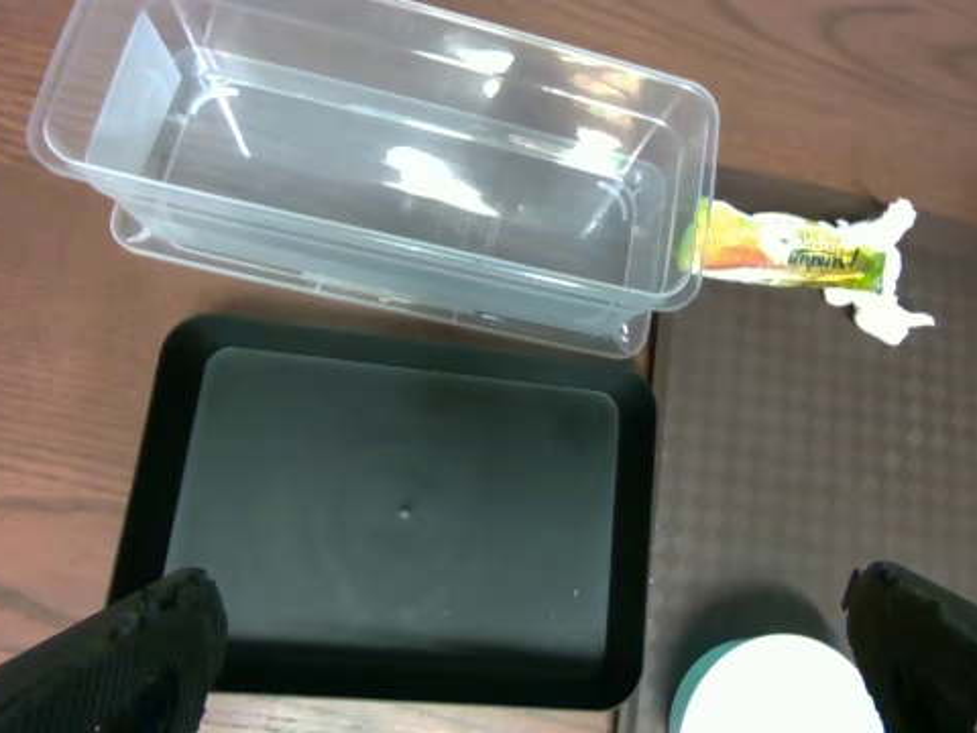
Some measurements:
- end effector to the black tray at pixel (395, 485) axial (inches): 10
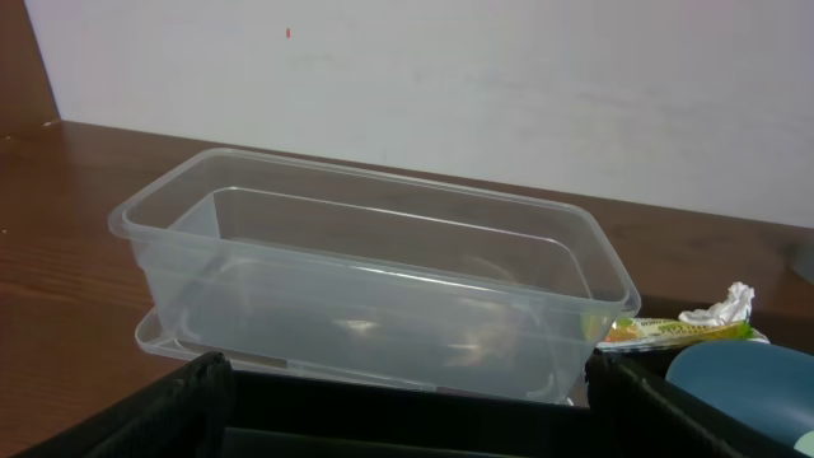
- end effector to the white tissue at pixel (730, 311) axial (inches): 8
